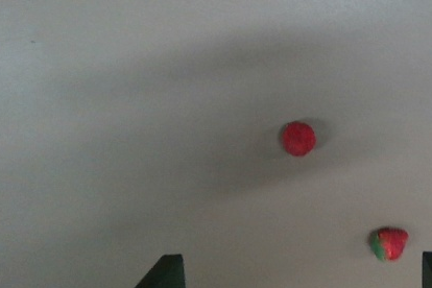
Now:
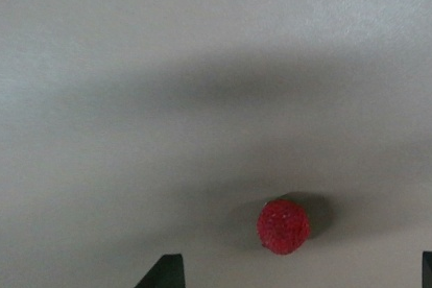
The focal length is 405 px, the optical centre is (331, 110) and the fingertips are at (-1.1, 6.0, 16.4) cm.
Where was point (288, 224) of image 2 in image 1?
[300, 137]
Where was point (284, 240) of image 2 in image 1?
[299, 147]
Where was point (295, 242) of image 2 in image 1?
[308, 148]
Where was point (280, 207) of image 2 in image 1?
[294, 127]
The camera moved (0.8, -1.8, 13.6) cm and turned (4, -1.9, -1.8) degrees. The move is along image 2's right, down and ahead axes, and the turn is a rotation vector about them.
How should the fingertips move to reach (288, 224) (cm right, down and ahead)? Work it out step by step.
In image 1: (300, 137)
Lens distortion: small
Without the rotation = (300, 137) rotated by (-4, 1.9, 1.8) degrees = (312, 165)
Parallax in y = 165 - 224 = -59 px
Pixels from centre = 165 - 110 = 55 px
Depth = (focal length * move down - pixels from centre * move ahead) / parallax = (405 * (-1.8) - 55 * 13.6) / (-59) = (-729 - 748) / (-59) = -1477 / (-59) = 25.0 cm
Right of the camera = (x - centre x) * depth / focal length = (288 - 331) * 25.0 / 405 = -2.7 cm
Down from the camera = (y - centre y) * depth / focal length = (224 - 110) * 25.0 / 405 = 7.0 cm
From the fingertips = (right, down, depth) - fingertips = (-2.7, 7.0, 25.0) - (-1.1, 6.0, 16.4) = (-1.6, 1.0, 8.6) cm
Would the fingertips close on that exact spot? no
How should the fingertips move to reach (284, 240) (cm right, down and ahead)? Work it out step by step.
In image 1: (299, 147)
Lens distortion: small
Without the rotation = (299, 147) rotated by (-4, 1.9, 1.8) degrees = (311, 175)
Parallax in y = 175 - 240 = -65 px
Pixels from centre = 175 - 110 = 65 px
Depth = (focal length * move down - pixels from centre * move ahead) / parallax = (405 * (-1.8) - 65 * 13.6) / (-65) = (-729 - 884) / (-65) = -1613 / (-65) = 24.8 cm
Right of the camera = (x - centre x) * depth / focal length = (284 - 331) * 24.8 / 405 = -2.9 cm
Down from the camera = (y - centre y) * depth / focal length = (240 - 110) * 24.8 / 405 = 8.0 cm
From the fingertips = (right, down, depth) - fingertips = (-2.9, 8.0, 24.8) - (-1.1, 6.0, 16.4) = (-1.8, 2.0, 8.4) cm
Would the fingertips close on that exact spot? no
